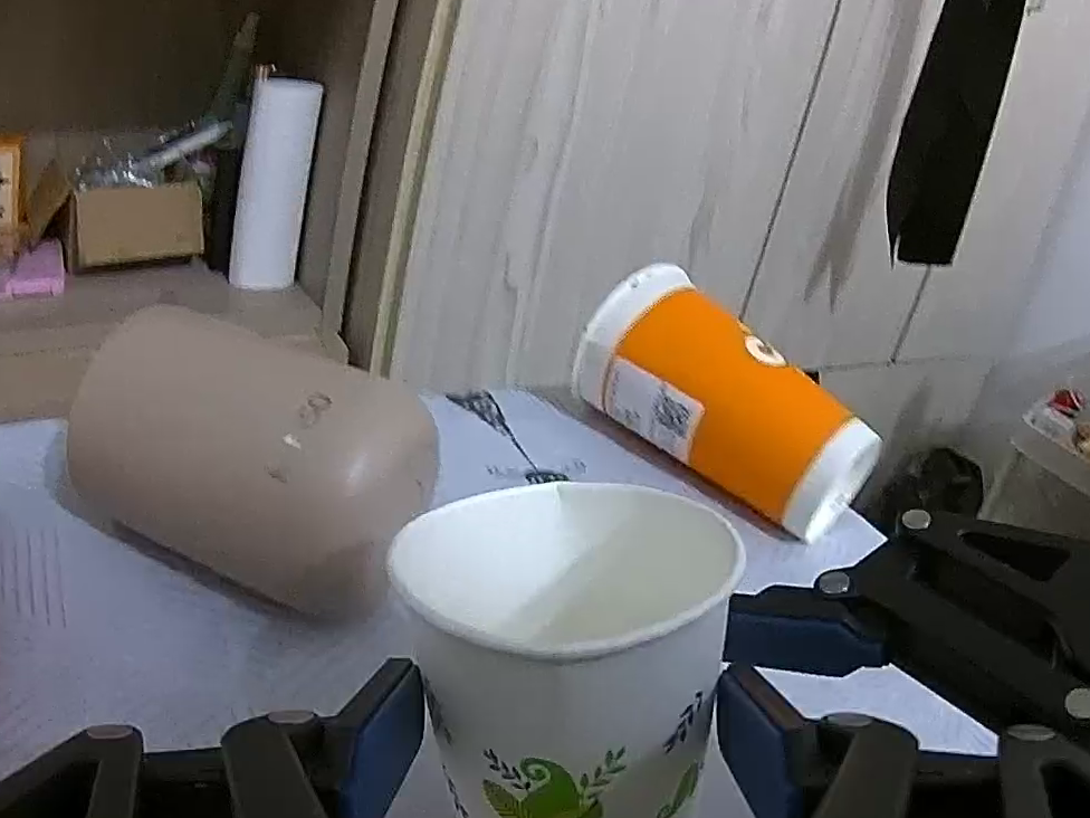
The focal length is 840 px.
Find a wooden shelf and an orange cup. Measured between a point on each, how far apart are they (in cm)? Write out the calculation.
Wooden shelf: at (74, 132), depth ≈ 67.2 cm
Orange cup: at (722, 400), depth ≈ 36.7 cm
Gap in the image plane ≈ 63.9 cm
Depth gap = 67.2 - 36.7 = 30.5 cm
Straight-line distance = √(gap in the image plane² + depth gap²) = √(63.9² + 30.5²) = 70.8 cm
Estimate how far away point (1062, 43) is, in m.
0.929
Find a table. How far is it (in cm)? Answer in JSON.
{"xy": [29, 646], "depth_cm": 20.9}
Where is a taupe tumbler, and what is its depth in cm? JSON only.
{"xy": [252, 456], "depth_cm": 21.8}
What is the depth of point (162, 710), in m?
0.208
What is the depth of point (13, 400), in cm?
51.1
